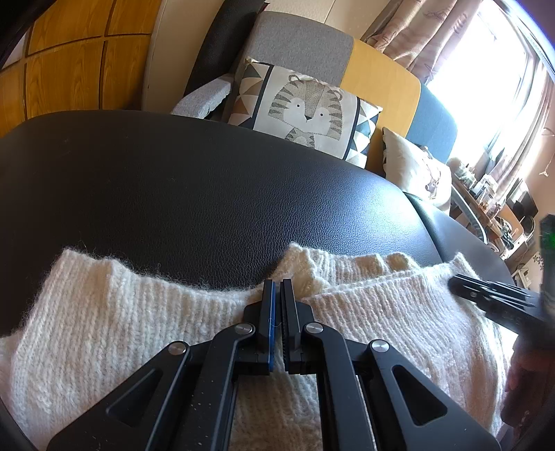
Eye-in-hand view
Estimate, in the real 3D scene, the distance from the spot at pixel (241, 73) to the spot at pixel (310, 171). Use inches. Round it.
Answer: Looks like 23 in.
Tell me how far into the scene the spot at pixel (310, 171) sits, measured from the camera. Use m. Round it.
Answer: Approximately 0.26 m.
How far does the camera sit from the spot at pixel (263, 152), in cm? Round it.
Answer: Depth: 26 cm.
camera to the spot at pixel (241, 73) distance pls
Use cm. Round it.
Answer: The spot at pixel (241, 73) sits about 59 cm away.
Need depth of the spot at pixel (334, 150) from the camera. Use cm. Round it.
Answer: Its depth is about 66 cm.
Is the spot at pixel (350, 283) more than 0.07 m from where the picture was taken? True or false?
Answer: true
